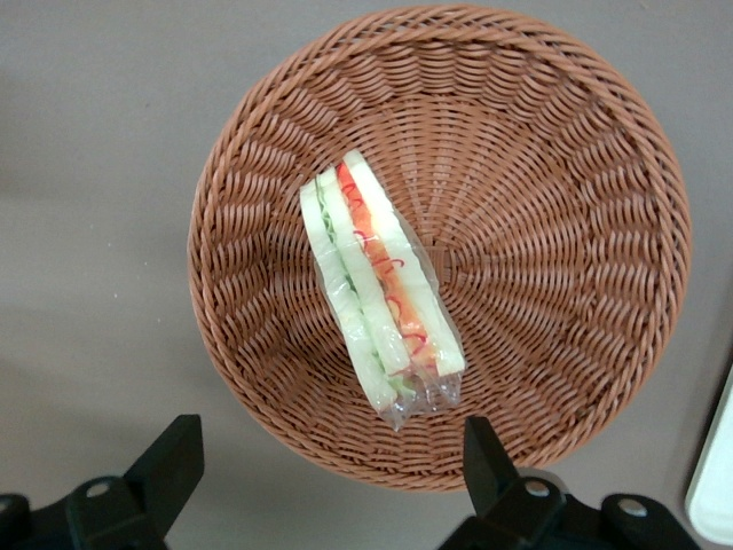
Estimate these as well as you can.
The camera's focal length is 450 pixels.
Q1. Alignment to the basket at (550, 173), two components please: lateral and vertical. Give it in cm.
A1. Right by 12.9 centimetres, then up by 10.0 centimetres

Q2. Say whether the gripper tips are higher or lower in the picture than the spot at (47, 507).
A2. Higher

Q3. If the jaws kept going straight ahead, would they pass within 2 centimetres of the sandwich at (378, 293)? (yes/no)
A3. No

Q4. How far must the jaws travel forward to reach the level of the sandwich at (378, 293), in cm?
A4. 5.9 centimetres

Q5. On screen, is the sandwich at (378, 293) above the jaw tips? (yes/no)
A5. Yes

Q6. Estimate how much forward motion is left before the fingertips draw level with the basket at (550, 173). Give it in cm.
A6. 13.8 centimetres

